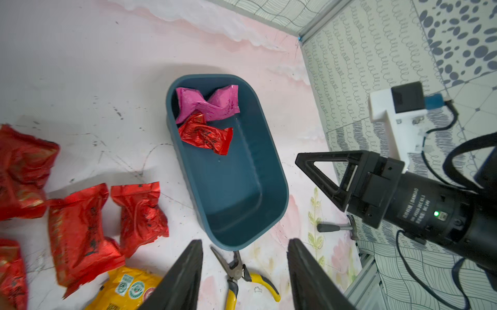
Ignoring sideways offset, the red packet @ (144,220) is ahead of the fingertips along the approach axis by 9.3 centimeters.
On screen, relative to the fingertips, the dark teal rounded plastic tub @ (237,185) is higher.
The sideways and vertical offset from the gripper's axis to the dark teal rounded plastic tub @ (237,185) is 1.5 centimeters to the left and 11.6 centimeters down.
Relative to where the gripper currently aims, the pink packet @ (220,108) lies 4.0 centimeters to the left and 2.0 centimeters up.
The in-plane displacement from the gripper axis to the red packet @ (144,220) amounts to 12.4 centimeters to the left and 8.0 centimeters down.
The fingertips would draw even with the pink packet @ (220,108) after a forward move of 21.6 centimeters.
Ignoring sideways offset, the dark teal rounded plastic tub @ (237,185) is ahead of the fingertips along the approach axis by 20.5 centimeters.
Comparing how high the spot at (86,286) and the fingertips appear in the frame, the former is lower.
